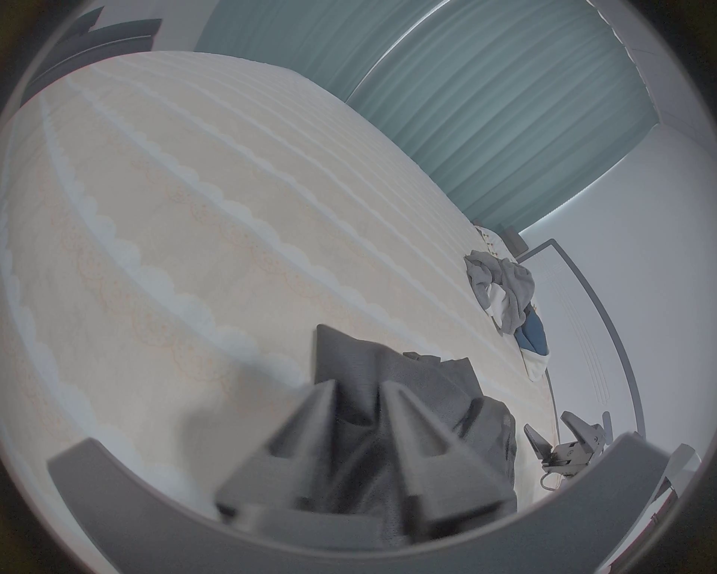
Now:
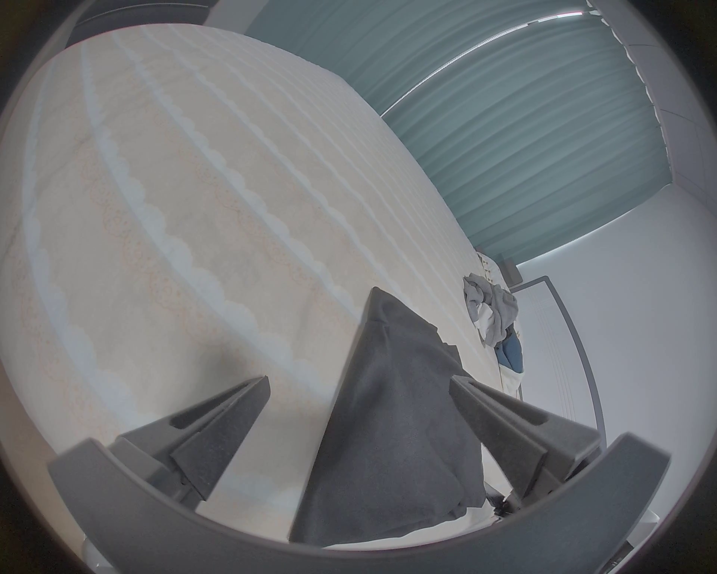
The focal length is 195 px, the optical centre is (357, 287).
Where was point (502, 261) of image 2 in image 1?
[503, 230]
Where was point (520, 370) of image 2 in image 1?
[545, 352]
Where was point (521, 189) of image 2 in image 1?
[509, 150]
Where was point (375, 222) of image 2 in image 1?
[313, 207]
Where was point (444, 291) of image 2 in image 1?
[440, 281]
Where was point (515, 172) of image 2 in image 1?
[500, 134]
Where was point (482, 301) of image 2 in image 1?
[491, 281]
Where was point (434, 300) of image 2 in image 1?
[426, 298]
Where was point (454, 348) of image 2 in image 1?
[465, 361]
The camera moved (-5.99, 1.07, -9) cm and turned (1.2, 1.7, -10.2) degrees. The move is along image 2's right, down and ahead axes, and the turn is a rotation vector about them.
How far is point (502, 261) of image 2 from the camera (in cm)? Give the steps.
Same point in image 1: (503, 230)
Lens distortion: too large to triangulate
Depth ~ 155.3 cm
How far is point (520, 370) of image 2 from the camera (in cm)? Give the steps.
Same point in image 1: (545, 352)
Lens distortion: too large to triangulate
Depth ~ 53.7 cm
